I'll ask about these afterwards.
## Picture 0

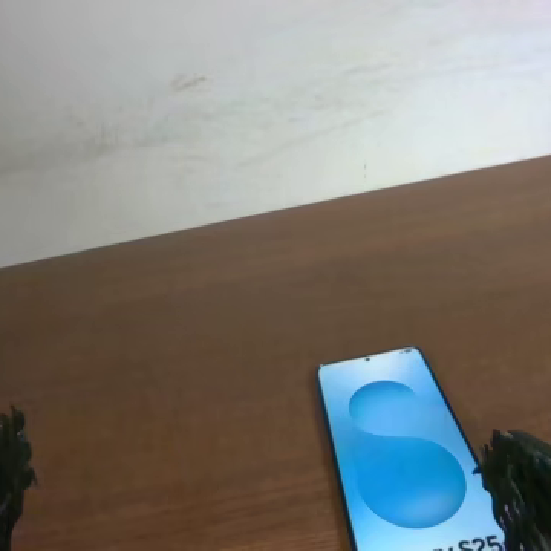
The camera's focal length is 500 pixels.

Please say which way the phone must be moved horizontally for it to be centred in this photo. Left
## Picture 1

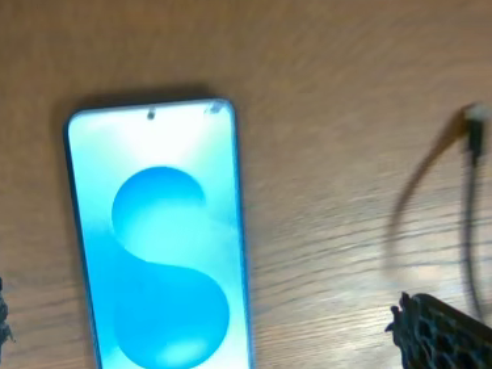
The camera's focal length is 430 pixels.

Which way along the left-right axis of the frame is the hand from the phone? Right
